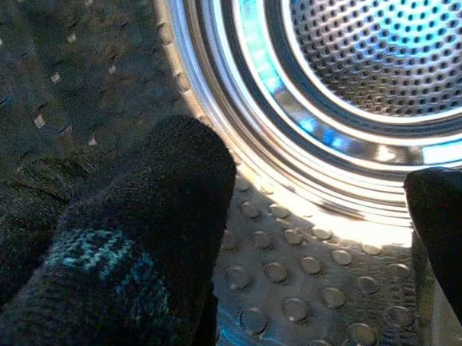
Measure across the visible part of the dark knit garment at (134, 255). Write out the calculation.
True size ≈ 3.2 cm
Edges: (54, 236), (211, 273)
Size in the image = √((211 − 54)² + (273 − 236)²) = 161 px
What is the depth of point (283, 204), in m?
0.432
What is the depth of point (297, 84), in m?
0.468
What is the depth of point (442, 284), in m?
0.087
